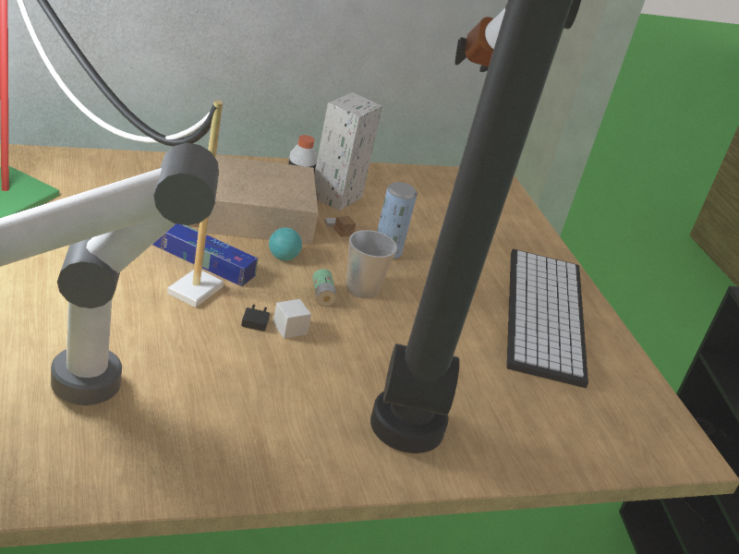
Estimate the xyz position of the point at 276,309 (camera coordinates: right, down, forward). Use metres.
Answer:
(-0.143, 0.051, 1.516)

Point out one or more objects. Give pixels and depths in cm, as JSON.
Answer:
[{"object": "cup", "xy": [369, 267], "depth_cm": 159.4}, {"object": "plug", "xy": [255, 319], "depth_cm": 150.8}]

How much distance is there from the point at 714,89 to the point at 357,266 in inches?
189.44

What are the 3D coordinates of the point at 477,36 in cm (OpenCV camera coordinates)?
(16.9, -37.9, 154.6)

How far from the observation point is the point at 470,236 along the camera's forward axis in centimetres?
115.2

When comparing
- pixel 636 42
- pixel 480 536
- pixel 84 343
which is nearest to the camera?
pixel 84 343

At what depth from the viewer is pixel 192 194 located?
1141 millimetres

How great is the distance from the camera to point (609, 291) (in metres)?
3.67

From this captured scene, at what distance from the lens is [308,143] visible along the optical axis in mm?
1826

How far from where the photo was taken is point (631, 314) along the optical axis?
3.57 m

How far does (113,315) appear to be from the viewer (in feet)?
4.84

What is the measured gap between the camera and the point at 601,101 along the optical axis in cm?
278.3

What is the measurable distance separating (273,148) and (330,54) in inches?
9.46

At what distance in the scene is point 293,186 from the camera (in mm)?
1766

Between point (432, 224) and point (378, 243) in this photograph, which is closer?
point (378, 243)

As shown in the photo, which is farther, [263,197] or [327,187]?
[327,187]

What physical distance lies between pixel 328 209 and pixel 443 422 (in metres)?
0.62

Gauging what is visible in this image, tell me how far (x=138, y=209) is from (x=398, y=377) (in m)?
0.41
